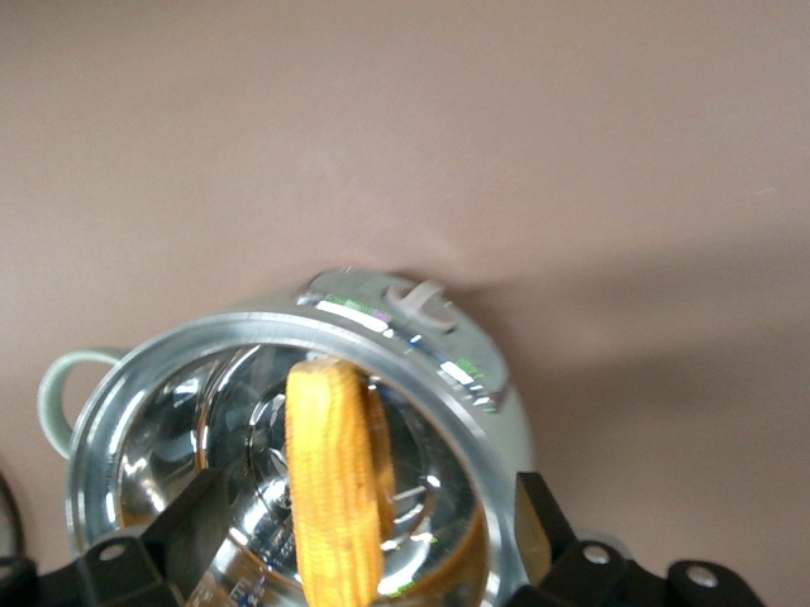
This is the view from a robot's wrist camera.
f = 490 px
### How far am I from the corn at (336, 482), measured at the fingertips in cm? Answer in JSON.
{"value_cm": 12.0}

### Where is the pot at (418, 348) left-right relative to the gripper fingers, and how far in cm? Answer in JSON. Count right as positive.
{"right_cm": 1.6}

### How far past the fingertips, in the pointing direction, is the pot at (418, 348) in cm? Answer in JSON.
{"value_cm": 6.8}

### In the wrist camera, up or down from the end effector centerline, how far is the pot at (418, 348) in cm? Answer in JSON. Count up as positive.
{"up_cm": 3.2}

